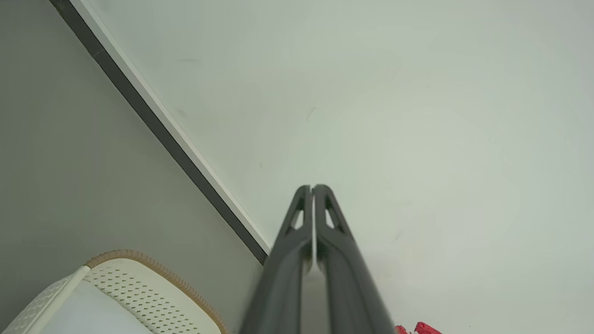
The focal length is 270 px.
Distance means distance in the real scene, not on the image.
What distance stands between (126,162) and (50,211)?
6.81 inches

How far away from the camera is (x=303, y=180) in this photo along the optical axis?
2.251 ft

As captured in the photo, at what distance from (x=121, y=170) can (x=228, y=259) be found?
35.7 centimetres

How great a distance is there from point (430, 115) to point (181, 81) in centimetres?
54.0

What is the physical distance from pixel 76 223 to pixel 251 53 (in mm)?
439

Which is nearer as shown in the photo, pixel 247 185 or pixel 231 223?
pixel 247 185

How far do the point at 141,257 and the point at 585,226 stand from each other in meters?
0.992

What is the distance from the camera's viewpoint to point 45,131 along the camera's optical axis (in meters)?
0.463

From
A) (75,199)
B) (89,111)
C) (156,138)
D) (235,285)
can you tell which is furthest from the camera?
(235,285)

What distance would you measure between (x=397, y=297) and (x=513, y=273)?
13.79 inches

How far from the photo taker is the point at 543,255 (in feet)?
2.298

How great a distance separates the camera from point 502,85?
1.656 ft

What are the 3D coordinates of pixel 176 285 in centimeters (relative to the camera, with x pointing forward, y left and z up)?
(41.9, 18.6, -18.4)

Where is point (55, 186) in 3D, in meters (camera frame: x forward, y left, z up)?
(0.449, 0.401, -0.032)

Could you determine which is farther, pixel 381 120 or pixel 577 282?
pixel 577 282

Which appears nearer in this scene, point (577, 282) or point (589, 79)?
point (589, 79)

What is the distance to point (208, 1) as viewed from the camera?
50.8cm

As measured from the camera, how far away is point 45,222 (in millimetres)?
420

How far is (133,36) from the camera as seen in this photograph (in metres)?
0.561

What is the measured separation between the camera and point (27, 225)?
1.306ft

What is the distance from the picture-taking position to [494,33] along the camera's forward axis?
1.519ft

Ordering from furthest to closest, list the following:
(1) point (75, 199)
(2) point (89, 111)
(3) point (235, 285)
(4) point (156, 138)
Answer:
(3) point (235, 285) → (4) point (156, 138) → (2) point (89, 111) → (1) point (75, 199)

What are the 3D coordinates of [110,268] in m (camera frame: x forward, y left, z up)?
(0.383, 0.265, -0.145)
